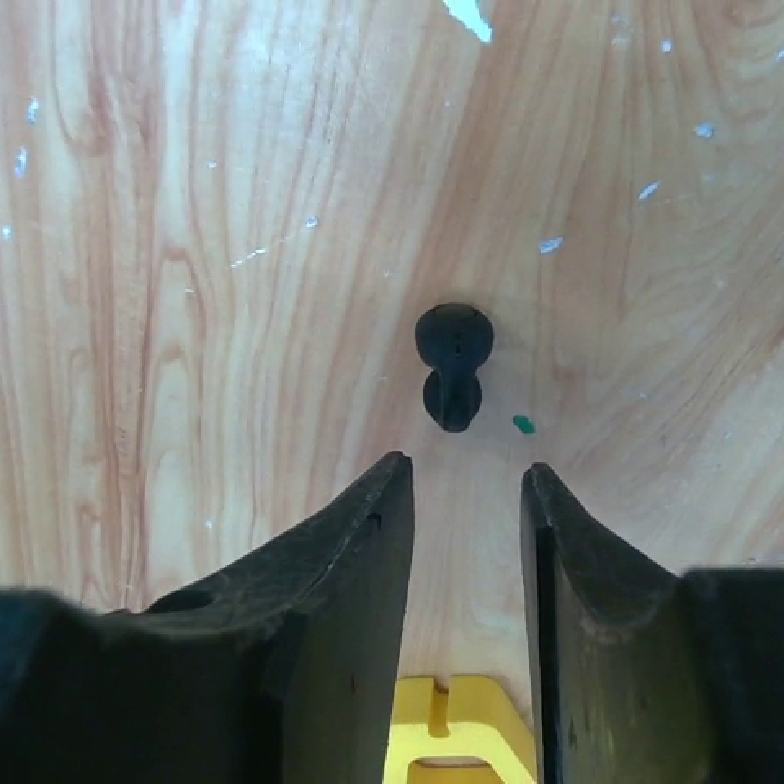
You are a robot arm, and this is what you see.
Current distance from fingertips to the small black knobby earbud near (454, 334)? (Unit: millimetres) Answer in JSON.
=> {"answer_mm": 29}
